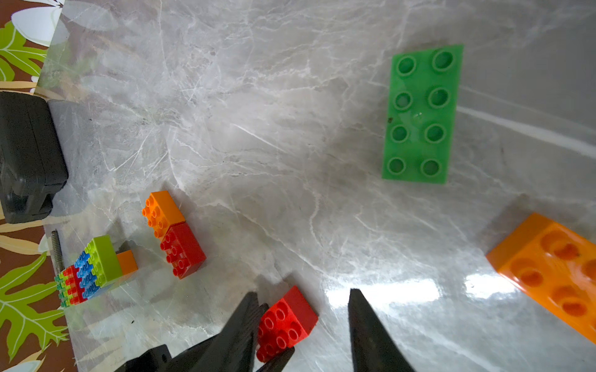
Measuring the gap starting at the gripper and ending at the red block at x=181, y=245, which direction would the ruler point, from the camera's view, left or right?
Answer:
Left.
Is it untrue that the lime brick at x=425, y=73 is not left of the red block at x=181, y=245?
Answer:
No.
For which would a laser rangefinder at the camera measure a shorter light flight time: the lime brick at x=425, y=73 or the red block at x=181, y=245?
Answer:
The lime brick.
When rendering a z-buffer whose values increase with distance from the camera, which has the larger value, the red block at x=181, y=245 or the lime brick at x=425, y=73?
Answer:
The red block.
